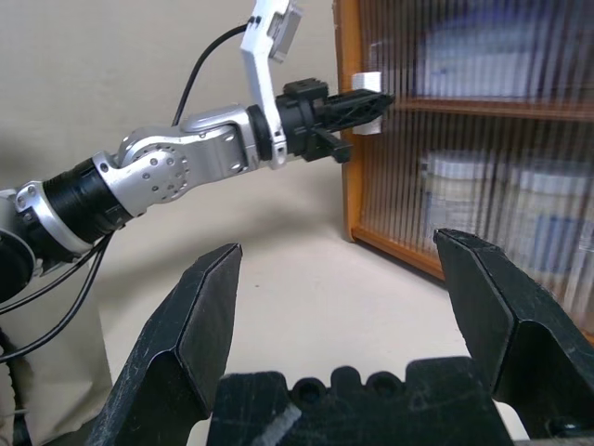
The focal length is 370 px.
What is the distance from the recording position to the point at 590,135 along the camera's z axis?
204mm

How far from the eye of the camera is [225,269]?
0.309 feet

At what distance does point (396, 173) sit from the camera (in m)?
0.33

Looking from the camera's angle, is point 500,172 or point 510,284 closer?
point 510,284

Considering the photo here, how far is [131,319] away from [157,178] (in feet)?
0.37

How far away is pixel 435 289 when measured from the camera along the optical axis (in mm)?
312

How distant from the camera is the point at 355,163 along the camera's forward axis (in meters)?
0.36

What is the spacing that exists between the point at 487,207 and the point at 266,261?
0.20 meters

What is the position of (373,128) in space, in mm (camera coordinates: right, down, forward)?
(71, -84, 327)

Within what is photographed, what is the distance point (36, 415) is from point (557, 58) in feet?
3.99

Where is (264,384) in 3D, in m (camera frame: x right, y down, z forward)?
(-0.005, 0.028, 0.062)

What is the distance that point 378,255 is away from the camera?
0.38m

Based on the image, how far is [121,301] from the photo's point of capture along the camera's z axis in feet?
1.00

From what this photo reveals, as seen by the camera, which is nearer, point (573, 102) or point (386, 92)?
point (573, 102)

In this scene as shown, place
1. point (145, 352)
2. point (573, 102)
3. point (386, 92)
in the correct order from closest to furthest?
point (145, 352) < point (573, 102) < point (386, 92)

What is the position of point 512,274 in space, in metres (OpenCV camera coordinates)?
(0.046, 0.011, 0.076)

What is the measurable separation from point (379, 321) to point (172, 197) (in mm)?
187

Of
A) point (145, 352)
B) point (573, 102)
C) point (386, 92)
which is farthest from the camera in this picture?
point (386, 92)

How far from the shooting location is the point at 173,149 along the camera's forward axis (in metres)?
0.27

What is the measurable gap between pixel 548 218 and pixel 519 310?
0.20 metres

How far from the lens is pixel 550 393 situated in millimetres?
63

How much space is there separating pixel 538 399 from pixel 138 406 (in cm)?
7.1

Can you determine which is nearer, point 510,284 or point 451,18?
point 510,284
